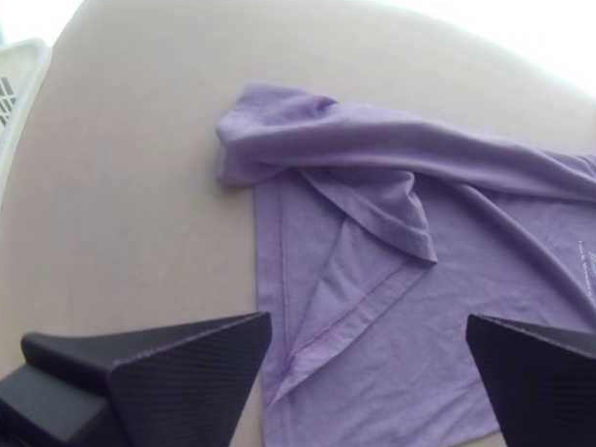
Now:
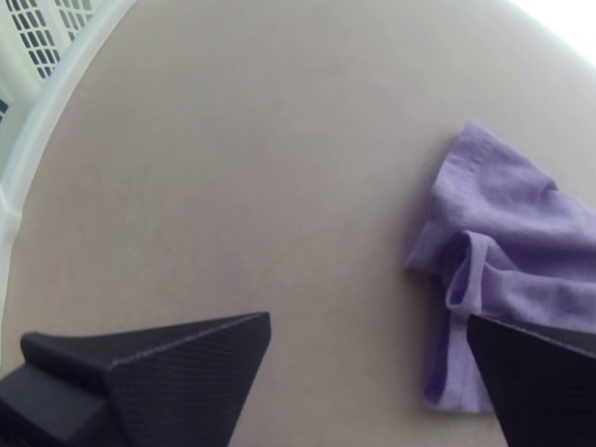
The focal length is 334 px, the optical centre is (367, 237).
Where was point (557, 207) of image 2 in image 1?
[330, 112]
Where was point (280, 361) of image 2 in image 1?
[147, 270]
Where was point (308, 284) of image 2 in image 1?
[156, 215]
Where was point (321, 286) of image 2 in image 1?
[164, 214]
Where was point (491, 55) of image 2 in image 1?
[280, 30]
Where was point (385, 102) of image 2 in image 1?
[193, 90]
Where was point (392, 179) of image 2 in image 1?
[201, 136]
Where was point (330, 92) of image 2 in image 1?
[157, 97]
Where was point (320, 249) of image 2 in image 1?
[160, 191]
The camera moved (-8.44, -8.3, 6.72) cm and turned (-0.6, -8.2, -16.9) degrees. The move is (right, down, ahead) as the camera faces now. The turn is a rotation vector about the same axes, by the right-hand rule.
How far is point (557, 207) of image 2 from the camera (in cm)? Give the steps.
In image 1: (330, 112)
Lens distortion: too large to triangulate
Depth by eye ~ 19.0 cm
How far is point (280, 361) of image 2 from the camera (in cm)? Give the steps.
In image 1: (147, 270)
Lens distortion: too large to triangulate
Depth by eye ~ 15.6 cm
